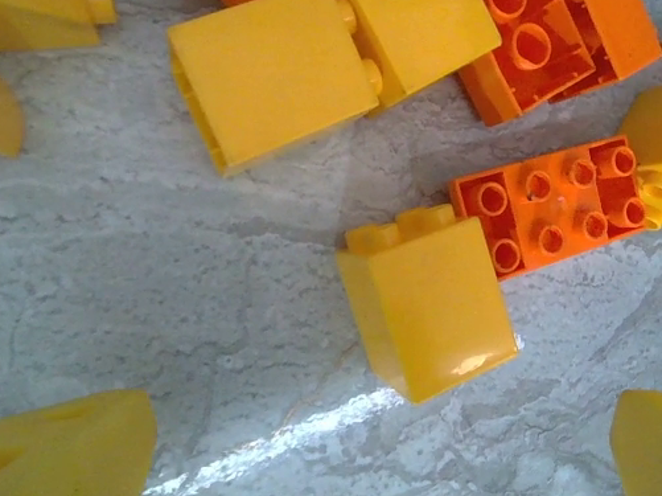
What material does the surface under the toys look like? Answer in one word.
Marble
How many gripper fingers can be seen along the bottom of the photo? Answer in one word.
Two
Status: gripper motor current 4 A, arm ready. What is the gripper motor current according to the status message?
The gripper motor current is 4 A.
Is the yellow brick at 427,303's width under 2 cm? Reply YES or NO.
NO.
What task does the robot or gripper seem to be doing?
Picking up toy building bricks
